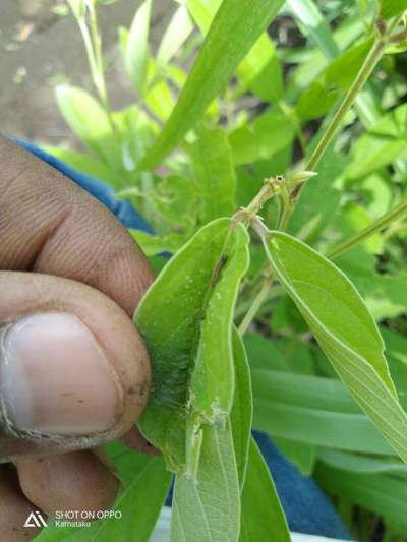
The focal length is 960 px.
Q: How long is the green leaf at (192, 337) at its longest point? No need to be exact. Write numbers in words.
A: Four centimetres.
Q: Measure how far the green leaf at (192, 337) and the green stem at (348, 101) are from each other. No need to be exact. Write numbers in words.
A: Five centimetres.
